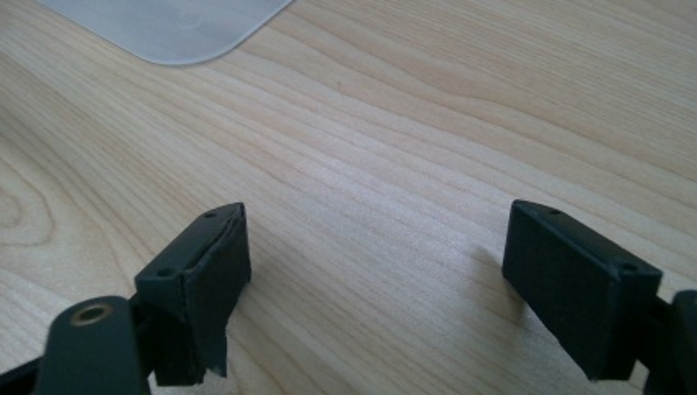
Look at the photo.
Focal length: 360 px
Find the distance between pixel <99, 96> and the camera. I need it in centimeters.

Approximately 14.0cm.

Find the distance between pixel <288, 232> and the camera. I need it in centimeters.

Approximately 11.1cm.

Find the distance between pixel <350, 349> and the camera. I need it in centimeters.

Approximately 9.5cm.

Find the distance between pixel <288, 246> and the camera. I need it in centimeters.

Approximately 10.9cm.

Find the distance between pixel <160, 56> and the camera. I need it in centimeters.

Approximately 15.1cm.

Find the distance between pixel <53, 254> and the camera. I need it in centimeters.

Approximately 10.8cm.

